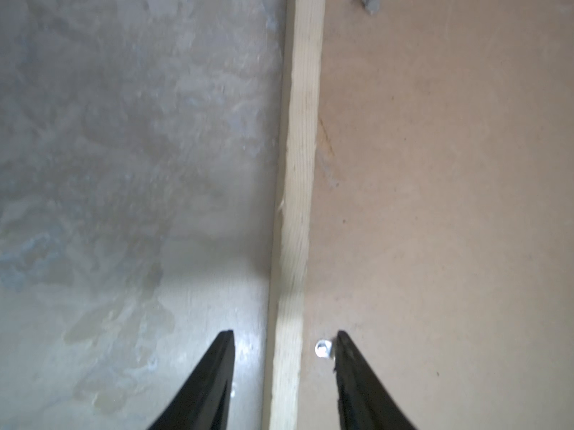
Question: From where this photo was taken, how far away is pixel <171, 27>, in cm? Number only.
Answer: 11.2

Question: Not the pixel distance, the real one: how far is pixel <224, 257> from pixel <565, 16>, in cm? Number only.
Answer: 26.1

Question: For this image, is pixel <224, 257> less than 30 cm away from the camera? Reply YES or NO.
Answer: YES.

